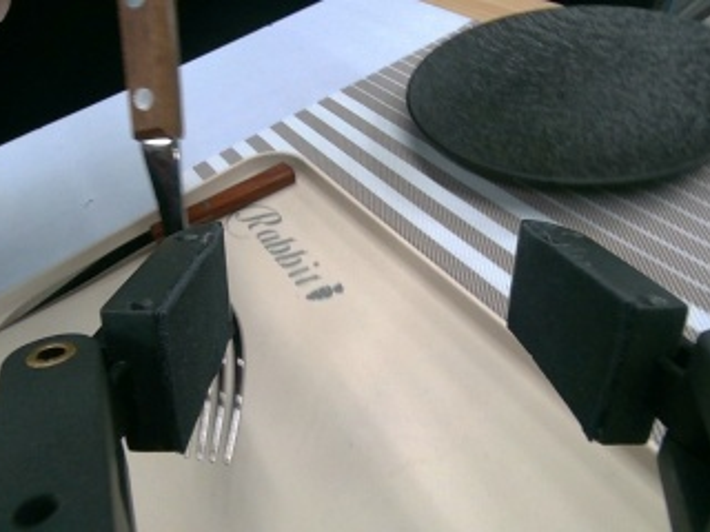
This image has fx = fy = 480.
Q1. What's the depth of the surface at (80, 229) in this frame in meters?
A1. 0.324 m

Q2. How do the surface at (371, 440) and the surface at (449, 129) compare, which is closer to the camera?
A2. The surface at (371, 440)

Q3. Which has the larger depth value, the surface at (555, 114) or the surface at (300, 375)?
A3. The surface at (555, 114)

